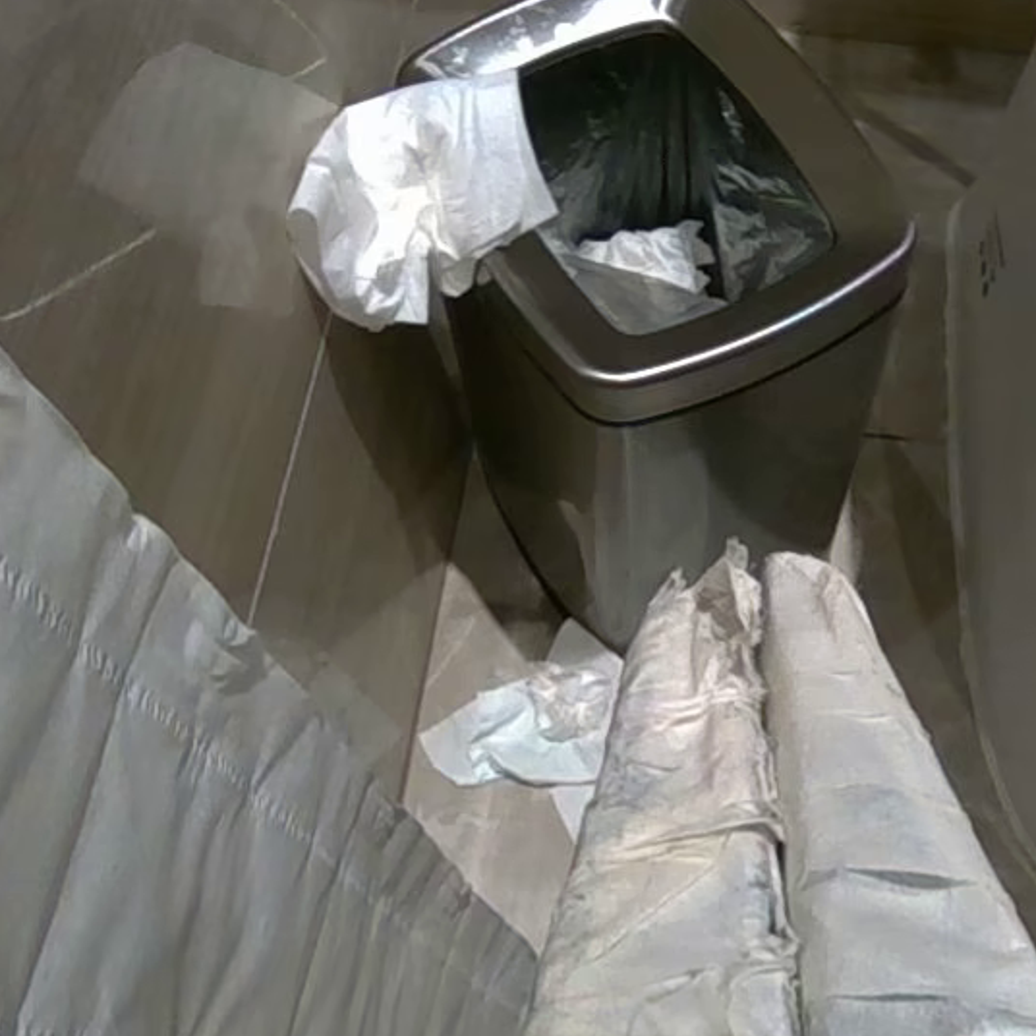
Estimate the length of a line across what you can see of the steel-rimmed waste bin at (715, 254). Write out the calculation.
True size ~ 21.6 cm
Endpoints: (462, 375), (886, 173)
Size in pixels = sqrt((886 - 462)**2 + (375 - 173)**2) = 470 px
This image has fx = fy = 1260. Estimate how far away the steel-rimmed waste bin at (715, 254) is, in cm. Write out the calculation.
Distance = focal length * true size / size in pixels = 1260 * 21.6 / 470 = 57.9 cm
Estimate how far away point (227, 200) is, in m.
0.45
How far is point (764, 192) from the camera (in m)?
0.61
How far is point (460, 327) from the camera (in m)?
0.59
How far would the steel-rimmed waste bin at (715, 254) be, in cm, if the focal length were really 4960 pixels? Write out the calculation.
Distance = focal length * true size / size in pixels = 4960 * 21.6 / 470 = 227.9 cm
